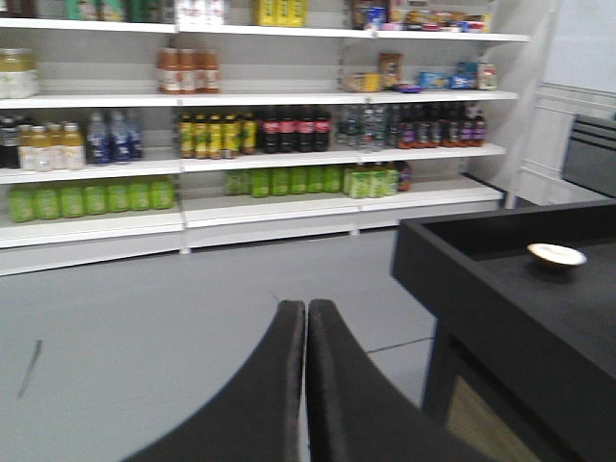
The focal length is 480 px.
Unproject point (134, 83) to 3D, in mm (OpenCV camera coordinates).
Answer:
(-815, -641, 2271)

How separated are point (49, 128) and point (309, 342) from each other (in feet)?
7.177

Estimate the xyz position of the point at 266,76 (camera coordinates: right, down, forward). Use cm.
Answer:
(-20.8, -73.1, 246.0)

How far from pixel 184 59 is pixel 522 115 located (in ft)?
5.974

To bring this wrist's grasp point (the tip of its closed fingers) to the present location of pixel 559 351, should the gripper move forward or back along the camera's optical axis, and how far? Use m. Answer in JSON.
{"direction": "forward", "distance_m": 0.362}

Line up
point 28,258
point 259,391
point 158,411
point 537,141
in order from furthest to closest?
point 537,141 → point 28,258 → point 158,411 → point 259,391

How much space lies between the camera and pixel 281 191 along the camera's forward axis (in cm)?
255.3

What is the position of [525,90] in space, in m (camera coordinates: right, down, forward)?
(1.199, -0.700, 2.632)

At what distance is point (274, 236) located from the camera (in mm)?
2372

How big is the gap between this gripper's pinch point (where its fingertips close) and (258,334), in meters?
1.625

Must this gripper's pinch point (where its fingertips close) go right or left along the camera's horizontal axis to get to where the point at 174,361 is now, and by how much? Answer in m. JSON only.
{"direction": "left", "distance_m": 0.423}

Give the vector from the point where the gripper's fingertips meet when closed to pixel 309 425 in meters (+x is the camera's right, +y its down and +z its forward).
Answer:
(0.001, 0.016, -0.015)

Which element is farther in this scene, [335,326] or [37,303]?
[37,303]

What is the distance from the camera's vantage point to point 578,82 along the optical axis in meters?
2.053

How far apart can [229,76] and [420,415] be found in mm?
2475

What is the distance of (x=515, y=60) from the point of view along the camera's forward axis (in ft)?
8.815

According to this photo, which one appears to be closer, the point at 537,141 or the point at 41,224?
the point at 41,224

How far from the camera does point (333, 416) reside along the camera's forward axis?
7.0cm

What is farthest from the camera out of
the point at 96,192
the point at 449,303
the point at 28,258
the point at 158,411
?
the point at 96,192

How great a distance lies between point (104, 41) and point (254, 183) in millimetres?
943

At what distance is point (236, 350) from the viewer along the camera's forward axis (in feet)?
5.251

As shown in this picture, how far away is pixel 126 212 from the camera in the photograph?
228.3cm

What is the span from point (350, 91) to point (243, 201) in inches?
31.86

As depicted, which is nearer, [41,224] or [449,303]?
[449,303]

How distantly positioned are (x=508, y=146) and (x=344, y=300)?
60.03 inches

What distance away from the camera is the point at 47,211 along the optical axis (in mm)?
2141

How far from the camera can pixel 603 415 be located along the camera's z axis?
44.0cm
